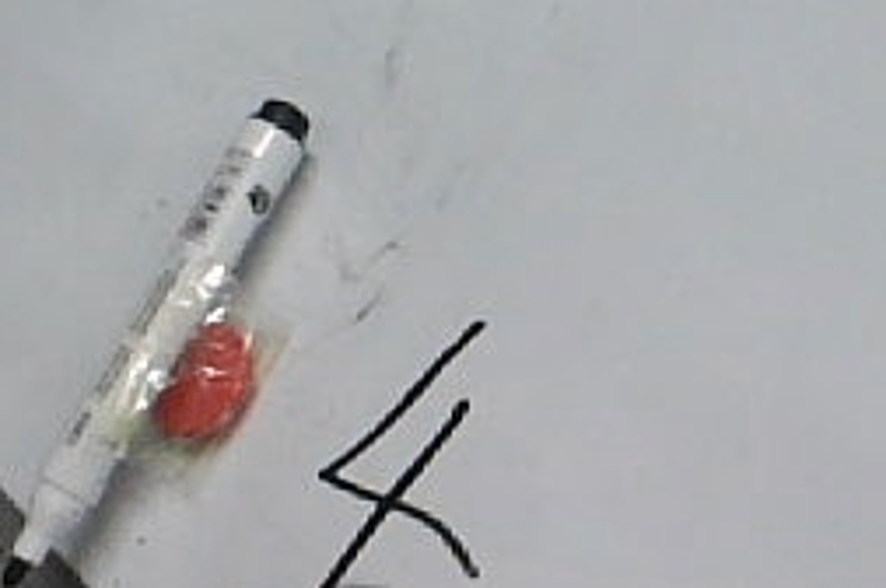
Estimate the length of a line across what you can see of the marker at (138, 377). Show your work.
True size ≈ 12.3 cm
Edges: (26, 572), (294, 108)
Apparent size = sqrt((294 - 26)^2 + (572 - 108)^2) = 536 px
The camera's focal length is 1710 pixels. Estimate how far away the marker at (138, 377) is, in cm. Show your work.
Depth = focal length * true size / apparent size = 1710 * 12.3 / 536 = 39.2 cm
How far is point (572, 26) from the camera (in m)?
0.387
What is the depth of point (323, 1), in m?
0.437
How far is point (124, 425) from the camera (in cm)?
39.0
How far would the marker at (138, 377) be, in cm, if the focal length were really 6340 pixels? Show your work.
Depth = focal length * true size / apparent size = 6340 * 12.3 / 536 = 145.5 cm
